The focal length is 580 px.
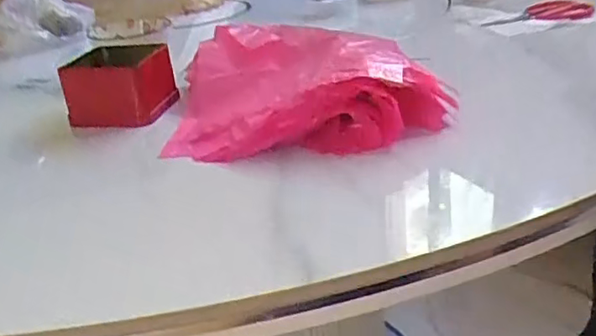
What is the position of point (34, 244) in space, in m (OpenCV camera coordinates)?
(-0.273, 0.079, 0.605)

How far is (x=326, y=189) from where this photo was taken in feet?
1.795

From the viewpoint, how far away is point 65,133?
61.9 centimetres

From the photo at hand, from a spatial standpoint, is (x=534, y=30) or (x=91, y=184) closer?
(x=91, y=184)

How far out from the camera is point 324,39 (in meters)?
0.592

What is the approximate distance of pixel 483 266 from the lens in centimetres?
38.5

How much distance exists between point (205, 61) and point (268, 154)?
0.178 m

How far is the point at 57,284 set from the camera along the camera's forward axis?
625mm

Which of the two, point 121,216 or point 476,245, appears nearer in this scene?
point 476,245

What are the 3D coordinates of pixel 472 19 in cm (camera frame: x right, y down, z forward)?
(26.5, -22.5, 88.5)

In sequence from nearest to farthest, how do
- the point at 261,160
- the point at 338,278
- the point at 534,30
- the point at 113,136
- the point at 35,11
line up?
the point at 338,278
the point at 261,160
the point at 113,136
the point at 534,30
the point at 35,11

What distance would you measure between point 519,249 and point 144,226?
14.44 inches

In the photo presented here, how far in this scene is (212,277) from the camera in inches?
24.91

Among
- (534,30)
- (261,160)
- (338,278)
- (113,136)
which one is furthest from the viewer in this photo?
(534,30)

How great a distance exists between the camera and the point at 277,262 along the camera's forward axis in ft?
2.054

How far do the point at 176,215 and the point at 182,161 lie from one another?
0.080 meters

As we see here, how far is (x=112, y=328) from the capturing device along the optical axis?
0.333 m

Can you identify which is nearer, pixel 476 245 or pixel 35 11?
pixel 476 245

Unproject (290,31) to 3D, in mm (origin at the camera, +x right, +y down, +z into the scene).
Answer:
(-8, -149, 636)

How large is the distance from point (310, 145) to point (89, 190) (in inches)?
9.04

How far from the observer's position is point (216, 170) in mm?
527

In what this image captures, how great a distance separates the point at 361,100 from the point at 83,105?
29.8cm

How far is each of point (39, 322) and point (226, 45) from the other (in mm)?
368
